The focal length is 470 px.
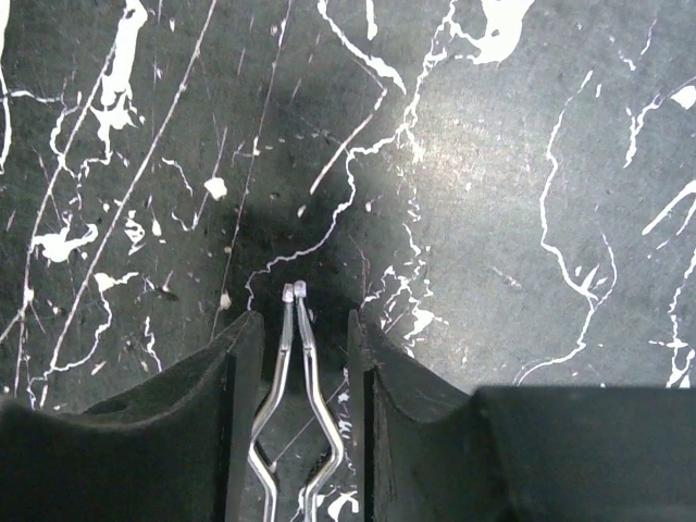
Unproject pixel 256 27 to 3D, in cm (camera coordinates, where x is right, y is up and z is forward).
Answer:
(-2.6, 6.5, 13.0)

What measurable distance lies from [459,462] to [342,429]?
126mm

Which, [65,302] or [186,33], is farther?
[65,302]

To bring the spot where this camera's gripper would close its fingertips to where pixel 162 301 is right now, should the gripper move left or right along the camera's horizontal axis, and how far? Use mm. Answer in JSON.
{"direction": "left", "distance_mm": 46}

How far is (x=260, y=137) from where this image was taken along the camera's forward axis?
0.450 ft

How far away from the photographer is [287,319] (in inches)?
5.96

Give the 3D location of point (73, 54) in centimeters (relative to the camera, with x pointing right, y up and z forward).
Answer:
(-7.9, 5.9, 13.1)

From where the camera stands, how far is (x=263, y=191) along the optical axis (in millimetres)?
141

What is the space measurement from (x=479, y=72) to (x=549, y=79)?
0.020 metres

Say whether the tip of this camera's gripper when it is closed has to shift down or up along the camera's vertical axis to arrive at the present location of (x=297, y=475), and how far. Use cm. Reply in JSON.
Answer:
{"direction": "down", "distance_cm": 5.8}

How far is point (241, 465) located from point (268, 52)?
0.111 metres

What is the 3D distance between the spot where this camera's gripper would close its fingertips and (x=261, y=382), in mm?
28

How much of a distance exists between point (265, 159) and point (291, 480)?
0.373 ft

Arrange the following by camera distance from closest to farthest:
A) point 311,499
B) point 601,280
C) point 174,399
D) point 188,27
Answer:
point 174,399 < point 188,27 < point 601,280 < point 311,499

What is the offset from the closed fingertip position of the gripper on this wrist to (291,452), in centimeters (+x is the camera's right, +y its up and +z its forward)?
(-0.5, -4.9, 1.7)

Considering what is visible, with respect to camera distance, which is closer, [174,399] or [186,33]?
[174,399]

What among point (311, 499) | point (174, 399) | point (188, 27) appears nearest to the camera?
point (174, 399)

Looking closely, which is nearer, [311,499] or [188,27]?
[188,27]

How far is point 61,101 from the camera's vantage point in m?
0.134

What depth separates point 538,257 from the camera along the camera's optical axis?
0.483 feet

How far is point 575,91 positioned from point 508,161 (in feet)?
0.084

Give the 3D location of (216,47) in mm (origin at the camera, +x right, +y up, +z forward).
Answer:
(-37, 60, 131)

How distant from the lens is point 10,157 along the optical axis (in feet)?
0.452

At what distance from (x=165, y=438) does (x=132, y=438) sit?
0.011m

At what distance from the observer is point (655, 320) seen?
15.3cm

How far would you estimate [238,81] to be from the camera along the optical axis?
13.3 centimetres

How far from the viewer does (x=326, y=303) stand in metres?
0.151
